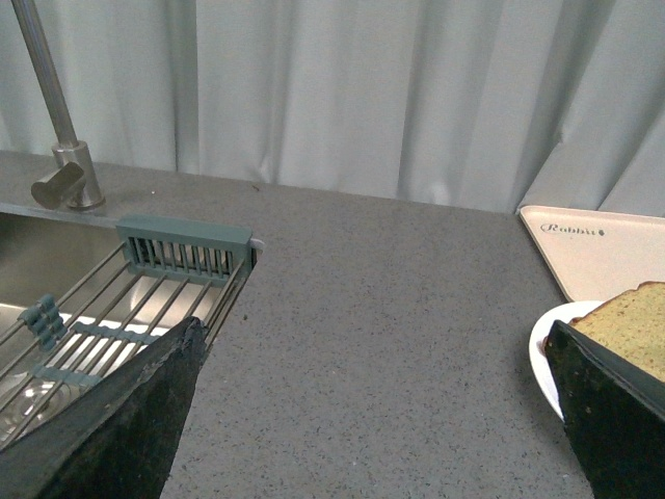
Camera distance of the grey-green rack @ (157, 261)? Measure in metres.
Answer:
I'd say 0.556 metres.
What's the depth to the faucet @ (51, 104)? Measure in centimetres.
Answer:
Close to 52.9 centimetres.
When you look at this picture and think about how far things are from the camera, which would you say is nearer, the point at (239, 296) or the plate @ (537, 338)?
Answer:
The plate @ (537, 338) is closer to the camera.
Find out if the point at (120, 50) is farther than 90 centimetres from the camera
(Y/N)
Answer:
N
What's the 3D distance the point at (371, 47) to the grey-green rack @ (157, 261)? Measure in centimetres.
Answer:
approx 41.3 centimetres
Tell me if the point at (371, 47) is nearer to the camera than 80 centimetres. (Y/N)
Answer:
Y
